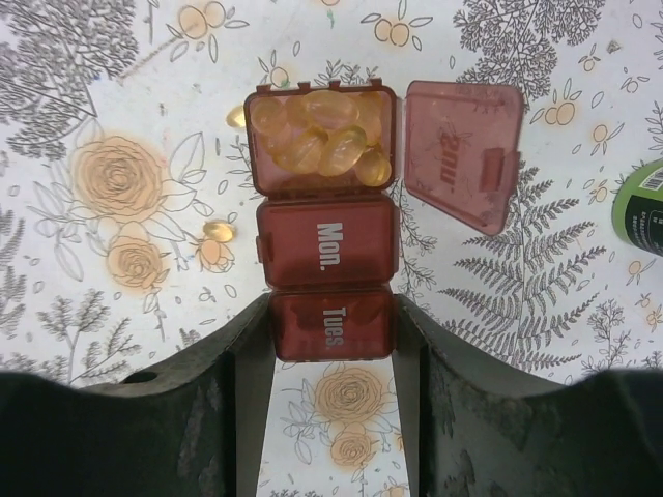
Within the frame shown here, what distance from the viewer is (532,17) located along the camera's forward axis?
0.625 feet

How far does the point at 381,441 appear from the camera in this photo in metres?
0.26

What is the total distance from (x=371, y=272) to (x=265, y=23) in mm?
127

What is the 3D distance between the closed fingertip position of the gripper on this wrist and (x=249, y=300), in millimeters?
81

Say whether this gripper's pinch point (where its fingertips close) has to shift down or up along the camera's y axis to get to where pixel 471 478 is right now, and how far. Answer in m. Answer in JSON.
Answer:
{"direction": "down", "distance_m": 0.017}

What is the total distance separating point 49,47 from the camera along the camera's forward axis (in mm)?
169

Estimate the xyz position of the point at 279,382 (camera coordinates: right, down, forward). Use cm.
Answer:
(-3.3, 7.5, 23.5)

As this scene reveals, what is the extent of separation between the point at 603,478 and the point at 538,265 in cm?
22.0

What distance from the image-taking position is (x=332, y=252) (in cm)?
11.7

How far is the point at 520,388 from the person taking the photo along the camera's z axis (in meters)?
0.06

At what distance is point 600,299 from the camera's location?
0.811 ft

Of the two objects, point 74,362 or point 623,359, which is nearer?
point 74,362

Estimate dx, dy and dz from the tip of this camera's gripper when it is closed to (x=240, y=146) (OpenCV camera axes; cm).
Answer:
(-4.3, -7.0, 4.2)

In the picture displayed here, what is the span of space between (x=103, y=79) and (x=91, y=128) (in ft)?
0.07

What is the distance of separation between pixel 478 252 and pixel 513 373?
157 millimetres

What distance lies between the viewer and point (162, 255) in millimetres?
202

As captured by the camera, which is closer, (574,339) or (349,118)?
(349,118)

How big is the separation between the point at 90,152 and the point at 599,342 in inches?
12.13

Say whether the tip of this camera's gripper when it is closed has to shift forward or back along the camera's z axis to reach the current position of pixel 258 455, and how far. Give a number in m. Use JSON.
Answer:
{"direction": "back", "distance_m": 0.037}

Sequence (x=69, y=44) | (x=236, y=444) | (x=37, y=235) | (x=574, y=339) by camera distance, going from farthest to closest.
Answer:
(x=574, y=339) → (x=37, y=235) → (x=69, y=44) → (x=236, y=444)

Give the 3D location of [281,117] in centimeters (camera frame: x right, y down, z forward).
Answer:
(-1.4, -3.4, 10.3)

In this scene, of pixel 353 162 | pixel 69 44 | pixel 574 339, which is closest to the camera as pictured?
pixel 353 162

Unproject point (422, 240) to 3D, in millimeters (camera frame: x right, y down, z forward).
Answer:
(47, -7, 219)

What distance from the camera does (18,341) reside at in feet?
0.68

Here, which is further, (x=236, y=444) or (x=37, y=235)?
(x=37, y=235)

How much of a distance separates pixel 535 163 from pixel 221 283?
177mm

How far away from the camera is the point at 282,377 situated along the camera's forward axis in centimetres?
23.4
